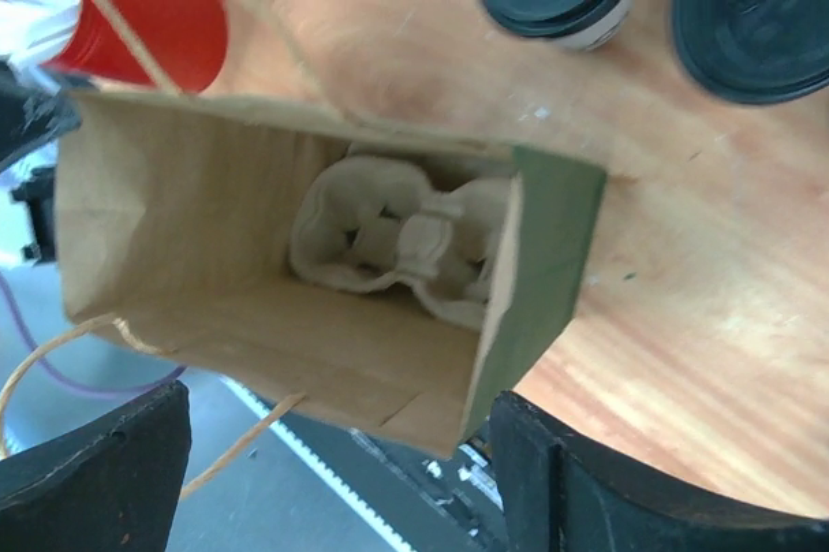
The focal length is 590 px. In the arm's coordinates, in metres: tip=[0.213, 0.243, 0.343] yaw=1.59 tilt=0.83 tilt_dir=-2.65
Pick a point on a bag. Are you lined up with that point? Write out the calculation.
Bag: at (187, 171)
Spot straight below the gripper: (553, 283)
Error right in the picture ~ -0.164 m
Error up in the picture ~ 0.074 m
Picture right, in the arm's axes = (cos(yaw), sin(yaw)) = (cos(1.59), sin(1.59)) = (-0.019, 1.000)
Picture up, in the arm's axes = (-sin(yaw), cos(yaw)) = (-1.000, -0.019)
Move = error right * picture right + error up * picture up = -0.164 * (-0.019, 1.000) + 0.074 * (-1.000, -0.019) = (-0.071, -0.165) m
Target = tip + move = (0.213, 0.243) + (-0.071, -0.165) = (0.142, 0.078) m
Distance to move = sqrt((-0.071)**2 + (-0.165)**2) = 0.180 m
Lined up (within 0.02 m)? 0.180 >= 0.02, so no
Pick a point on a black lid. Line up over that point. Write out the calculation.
Black lid: at (764, 48)
Spot straight below the gripper: (553, 283)
Error right in the picture ~ 0.108 m
Error up in the picture ~ 0.121 m
Picture right, in the arm's axes = (cos(yaw), sin(yaw)) = (cos(1.59), sin(1.59)) = (-0.019, 1.000)
Picture up, in the arm's axes = (-sin(yaw), cos(yaw)) = (-1.000, -0.019)
Move = error right * picture right + error up * picture up = 0.108 * (-0.019, 1.000) + 0.121 * (-1.000, -0.019) = (-0.123, 0.106) m
Target = tip + move = (0.213, 0.243) + (-0.123, 0.106) = (0.090, 0.349) m
Distance to move = sqrt((-0.123)**2 + 0.106**2) = 0.162 m
Lined up to begin with (within 0.02 m)? 0.162 >= 0.02, so no
